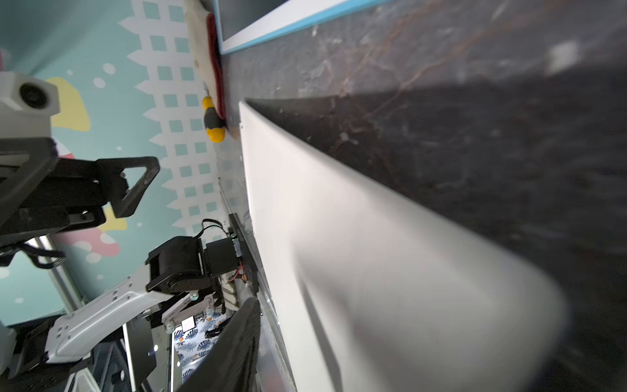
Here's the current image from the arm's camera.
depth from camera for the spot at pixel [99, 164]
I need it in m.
0.259 m
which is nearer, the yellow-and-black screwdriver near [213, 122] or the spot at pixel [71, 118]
The yellow-and-black screwdriver near [213, 122]
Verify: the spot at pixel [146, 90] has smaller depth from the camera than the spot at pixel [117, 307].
No
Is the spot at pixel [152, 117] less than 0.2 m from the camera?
No
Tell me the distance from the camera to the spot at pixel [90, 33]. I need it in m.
0.462 m
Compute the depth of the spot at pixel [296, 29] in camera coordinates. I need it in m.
0.107 m
